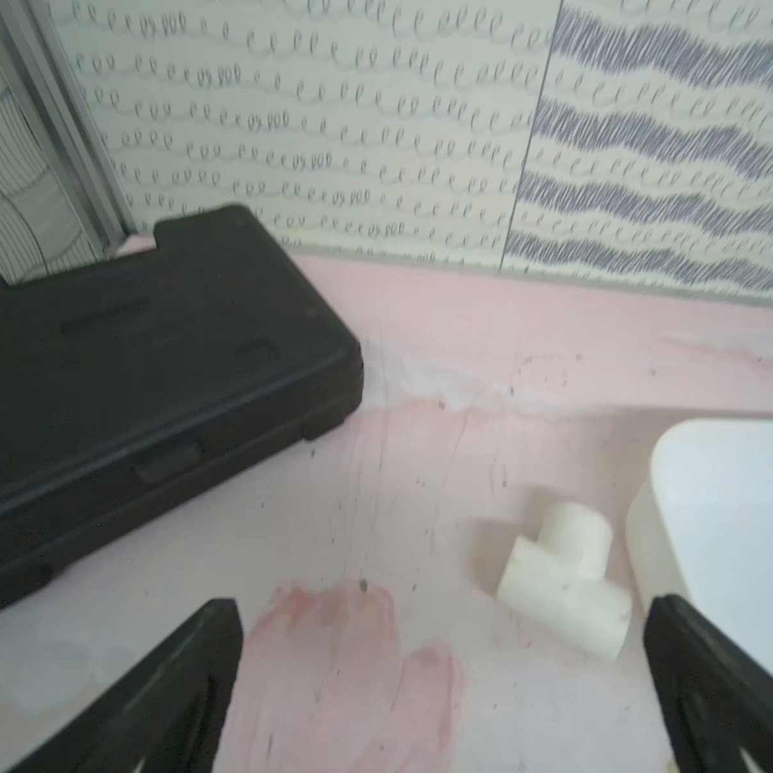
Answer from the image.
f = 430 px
hey which is nearer the gripper tips, the flat black case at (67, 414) or the white T-shaped pipe fitting?
[A] the flat black case
[B] the white T-shaped pipe fitting
Answer: [B]
